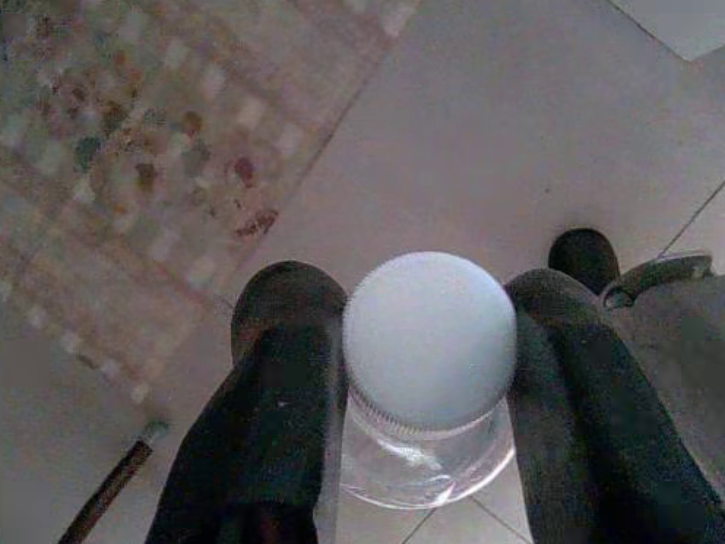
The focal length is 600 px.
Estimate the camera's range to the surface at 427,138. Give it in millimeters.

It's roughly 628 mm from the lens.

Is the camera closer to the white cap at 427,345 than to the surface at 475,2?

yes

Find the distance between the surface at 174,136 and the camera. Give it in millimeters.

Roughly 675 mm from the viewpoint.

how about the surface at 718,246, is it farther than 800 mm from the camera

no

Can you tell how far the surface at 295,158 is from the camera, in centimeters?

65.6 cm.

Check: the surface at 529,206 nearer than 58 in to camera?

yes

